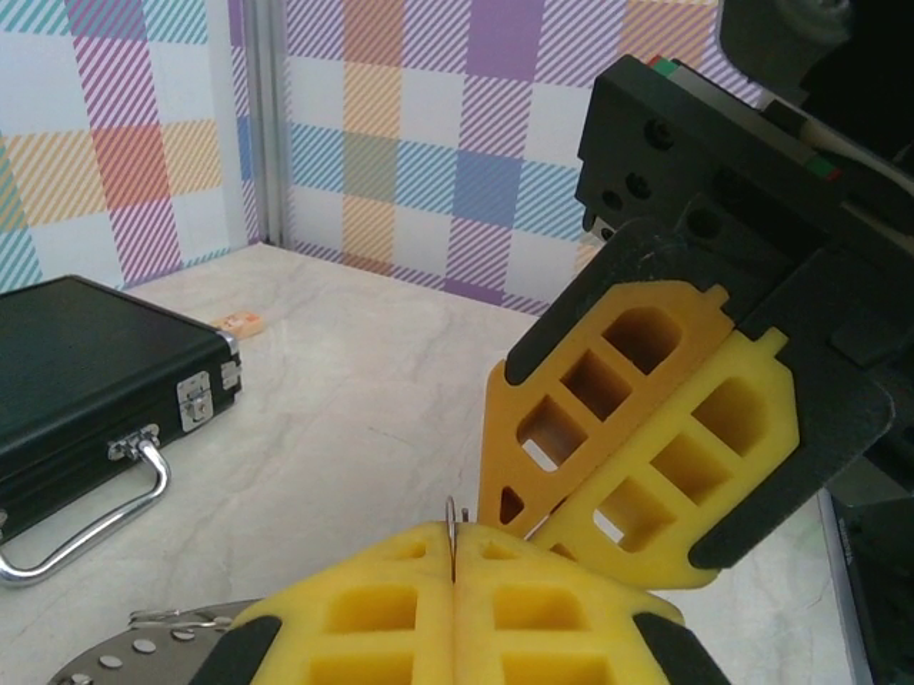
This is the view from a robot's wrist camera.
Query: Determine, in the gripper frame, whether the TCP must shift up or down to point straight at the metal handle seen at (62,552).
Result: Down
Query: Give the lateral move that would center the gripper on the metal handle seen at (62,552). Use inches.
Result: Left 8.4 inches
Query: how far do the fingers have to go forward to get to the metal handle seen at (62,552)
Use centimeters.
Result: 15.7 centimeters
